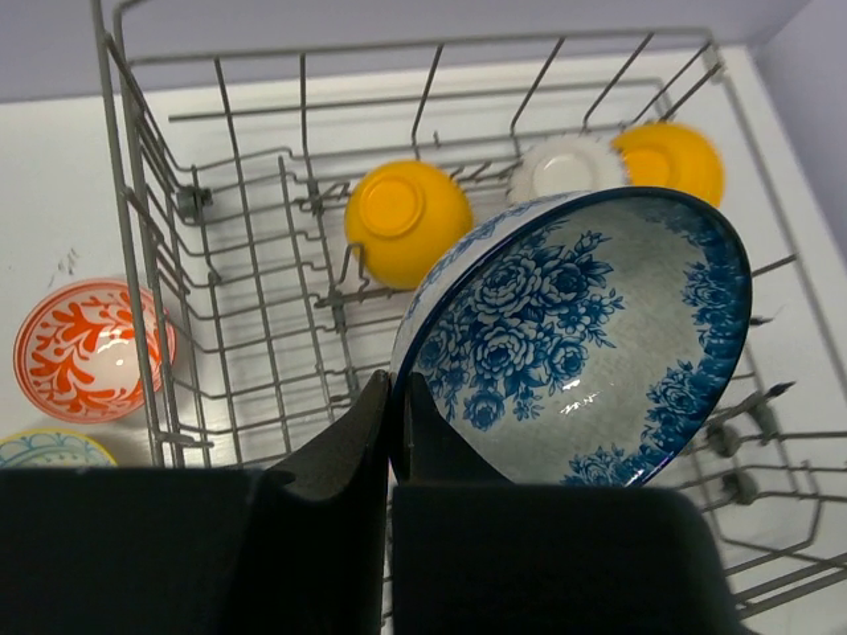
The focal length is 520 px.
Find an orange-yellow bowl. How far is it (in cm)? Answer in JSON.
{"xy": [404, 218], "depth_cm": 39.3}
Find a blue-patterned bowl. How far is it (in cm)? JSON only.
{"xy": [582, 331], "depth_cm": 19.5}
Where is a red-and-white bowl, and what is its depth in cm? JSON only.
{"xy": [90, 351], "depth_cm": 43.2}
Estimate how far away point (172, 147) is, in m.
0.488
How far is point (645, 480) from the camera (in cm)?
18.1
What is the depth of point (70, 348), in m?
0.424
